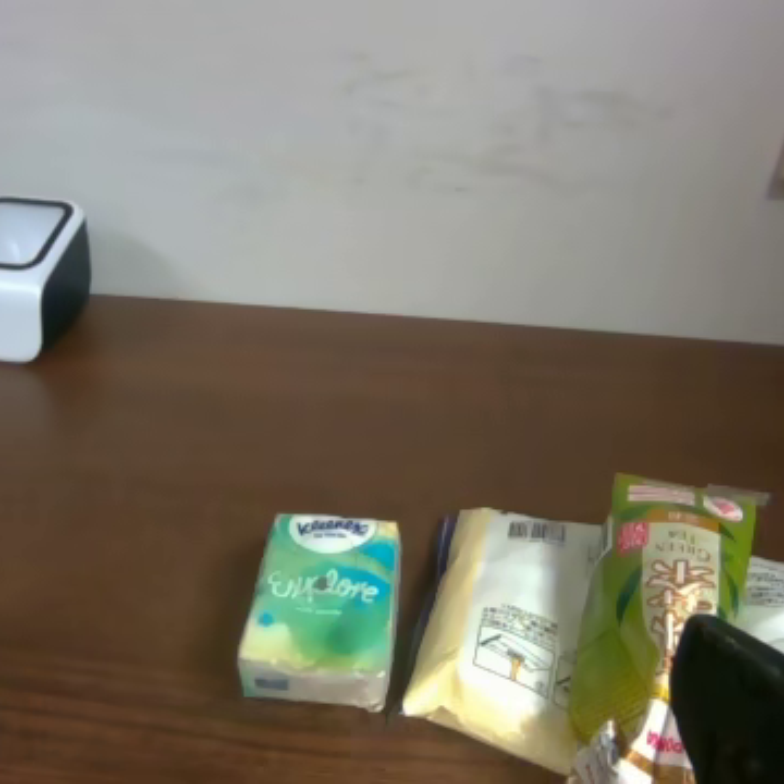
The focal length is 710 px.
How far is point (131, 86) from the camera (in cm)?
55.0
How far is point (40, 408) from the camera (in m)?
0.464
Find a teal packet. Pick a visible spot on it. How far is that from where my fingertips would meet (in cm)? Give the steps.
Where the fingertips would meet: pixel (325, 649), depth ≈ 9.5 cm
Teal packet: pixel (321, 621), depth ≈ 25.4 cm
Forward = object depth - fingertip depth = 25.4 - 9.5 = 15.9 cm
Right of the fingertips ≈ -0.2 cm
Down from the fingertips ≈ 4.9 cm
Straight-line distance = √(forward² + right² + down²) = √(15.9² + (-0.2)² + 4.9²) = 16.6 cm
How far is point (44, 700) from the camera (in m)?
0.278
